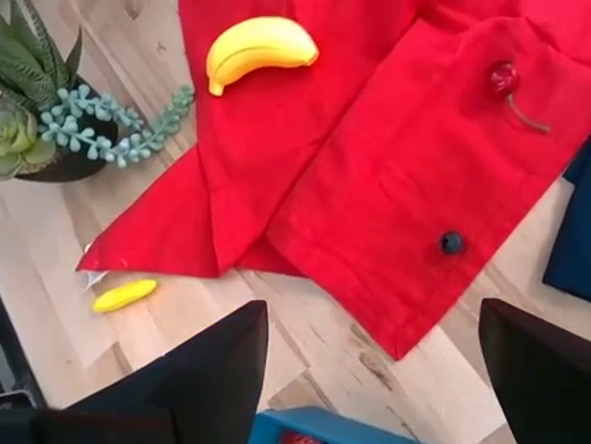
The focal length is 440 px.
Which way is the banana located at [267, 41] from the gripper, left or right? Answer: Going by the photo, left.
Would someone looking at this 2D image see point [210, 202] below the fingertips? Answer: No.
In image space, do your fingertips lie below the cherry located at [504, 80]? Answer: Yes.
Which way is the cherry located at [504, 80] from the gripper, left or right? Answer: Going by the photo, right.
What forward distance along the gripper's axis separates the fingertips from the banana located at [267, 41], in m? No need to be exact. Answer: Close to 0.26 meters.
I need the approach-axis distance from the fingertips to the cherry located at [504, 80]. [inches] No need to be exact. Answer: Still 8 inches.
